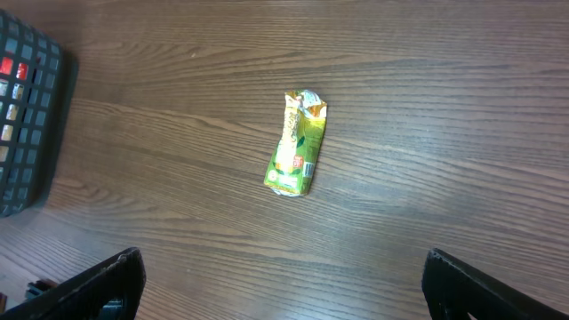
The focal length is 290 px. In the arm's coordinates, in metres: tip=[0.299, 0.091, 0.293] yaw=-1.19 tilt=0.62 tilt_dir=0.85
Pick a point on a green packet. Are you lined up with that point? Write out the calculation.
Green packet: pixel (289, 173)
Where the gripper would land if it went straight down: (353, 210)
Offset right in the image: about -0.076 m
Offset up in the image: about 0.047 m
Image right, in the arm's axes = (cos(yaw), sin(yaw)) = (cos(-1.19), sin(-1.19)) = (0.372, -0.928)
Image up, in the arm's axes = (-sin(yaw), cos(yaw)) = (0.928, 0.372)
Move = offset right * image right + offset up * image up = -0.076 * (0.372, -0.928) + 0.047 * (0.928, 0.372) = (0.015, 0.088) m
Target = tip + move = (0.299, 0.091) + (0.015, 0.088) = (0.314, 0.179) m
Distance to move = sqrt(0.015^2 + 0.088^2) = 0.089 m
Lined up (within 0.02 m)? 0.089 >= 0.02, so no
